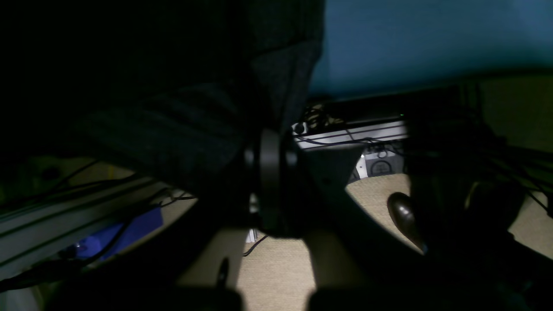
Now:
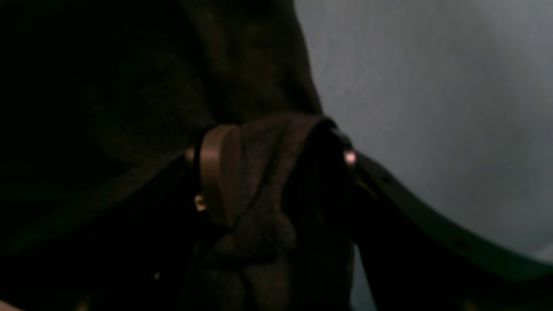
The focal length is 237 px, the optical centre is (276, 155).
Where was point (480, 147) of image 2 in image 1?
out of view
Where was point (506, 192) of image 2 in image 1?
out of view
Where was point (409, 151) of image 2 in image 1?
out of view
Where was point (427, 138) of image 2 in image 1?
out of view
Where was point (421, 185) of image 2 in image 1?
out of view
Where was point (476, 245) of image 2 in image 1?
on the gripper
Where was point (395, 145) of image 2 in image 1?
out of view
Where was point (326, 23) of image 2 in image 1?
out of view
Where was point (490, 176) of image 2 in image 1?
out of view
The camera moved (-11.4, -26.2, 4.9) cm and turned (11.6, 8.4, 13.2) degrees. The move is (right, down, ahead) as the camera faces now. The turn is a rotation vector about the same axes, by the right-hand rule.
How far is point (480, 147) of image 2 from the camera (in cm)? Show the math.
Match in image 1: out of view, so can't triangulate
Depth by eye ~ 13.7 cm
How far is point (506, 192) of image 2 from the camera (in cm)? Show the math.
Match in image 1: out of view, so can't triangulate
Depth by eye ~ 13.5 cm
